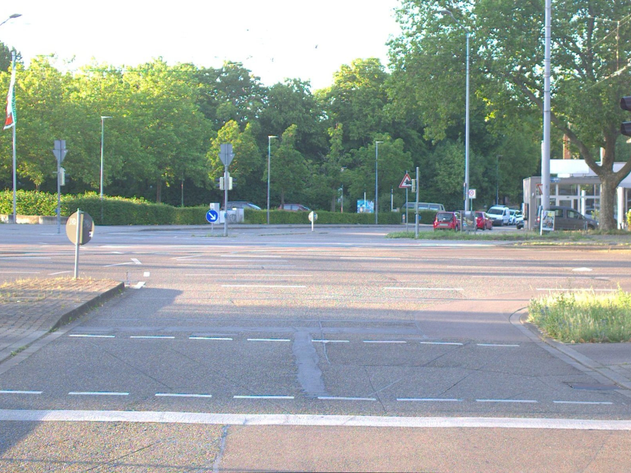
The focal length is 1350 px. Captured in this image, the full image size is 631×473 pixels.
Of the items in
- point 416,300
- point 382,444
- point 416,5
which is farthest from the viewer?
point 416,5

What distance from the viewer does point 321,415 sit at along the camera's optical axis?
1057 centimetres

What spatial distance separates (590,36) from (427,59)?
375 inches

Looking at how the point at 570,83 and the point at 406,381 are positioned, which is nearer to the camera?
the point at 406,381

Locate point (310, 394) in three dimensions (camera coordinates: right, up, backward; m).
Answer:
(-0.05, -1.37, -11.75)

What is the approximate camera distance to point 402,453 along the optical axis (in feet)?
28.9

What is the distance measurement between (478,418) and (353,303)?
11447mm

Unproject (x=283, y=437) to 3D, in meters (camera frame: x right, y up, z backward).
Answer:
(-0.22, -1.39, -9.40)

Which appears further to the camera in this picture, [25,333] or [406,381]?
[25,333]

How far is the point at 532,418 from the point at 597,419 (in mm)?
515

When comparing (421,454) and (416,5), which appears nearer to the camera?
(421,454)

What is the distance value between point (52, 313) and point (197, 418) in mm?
7652

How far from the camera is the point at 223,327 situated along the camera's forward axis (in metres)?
17.3

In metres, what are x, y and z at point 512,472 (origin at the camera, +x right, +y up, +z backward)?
(1.22, -1.45, -8.36)

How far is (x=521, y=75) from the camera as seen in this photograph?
2742 inches

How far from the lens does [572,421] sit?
10.5 meters

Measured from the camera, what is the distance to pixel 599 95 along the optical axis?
6288 cm

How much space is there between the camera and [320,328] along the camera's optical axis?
57.8 ft

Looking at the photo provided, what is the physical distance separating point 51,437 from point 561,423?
12.6 feet

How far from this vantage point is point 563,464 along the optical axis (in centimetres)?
854

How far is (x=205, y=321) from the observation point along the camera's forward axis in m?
17.9

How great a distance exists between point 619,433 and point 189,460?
10.9ft

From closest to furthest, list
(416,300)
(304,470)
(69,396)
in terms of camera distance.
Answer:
1. (304,470)
2. (69,396)
3. (416,300)
